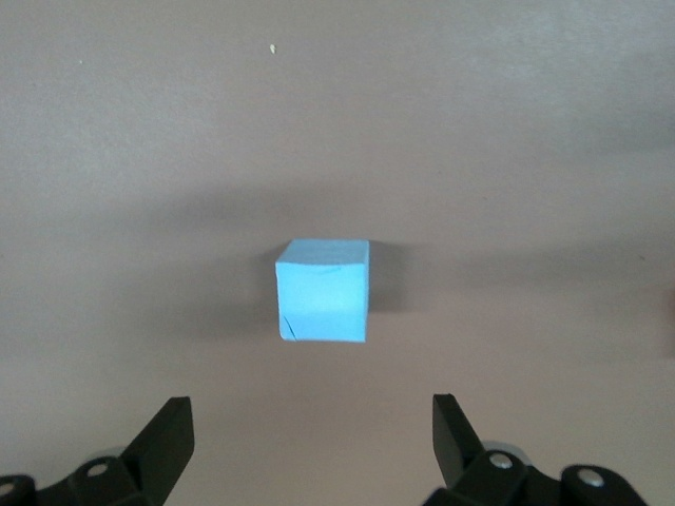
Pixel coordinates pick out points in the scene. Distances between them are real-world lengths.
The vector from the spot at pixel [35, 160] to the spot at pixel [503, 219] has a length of 14.5 in.
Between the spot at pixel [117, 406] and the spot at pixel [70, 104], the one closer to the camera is the spot at pixel [70, 104].
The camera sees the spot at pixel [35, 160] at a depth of 12.7 in.
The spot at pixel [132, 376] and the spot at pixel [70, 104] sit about 9.4 in from each other.
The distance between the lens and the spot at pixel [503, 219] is 12.1 in.
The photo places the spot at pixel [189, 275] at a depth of 13.5 in.
